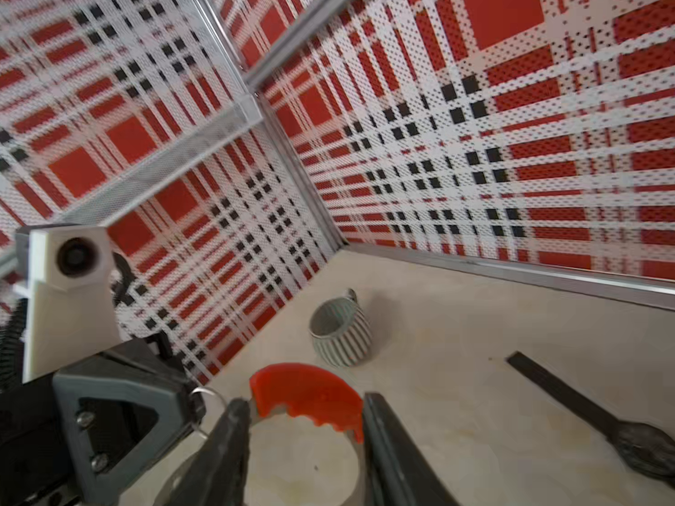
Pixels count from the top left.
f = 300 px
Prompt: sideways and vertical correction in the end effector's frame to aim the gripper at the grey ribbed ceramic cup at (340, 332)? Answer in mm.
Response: Right by 60 mm, down by 234 mm

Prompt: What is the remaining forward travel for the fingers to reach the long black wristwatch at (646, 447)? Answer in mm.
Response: 88 mm

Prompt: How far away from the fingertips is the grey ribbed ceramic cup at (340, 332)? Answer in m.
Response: 0.385 m

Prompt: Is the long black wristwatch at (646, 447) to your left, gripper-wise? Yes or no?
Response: No

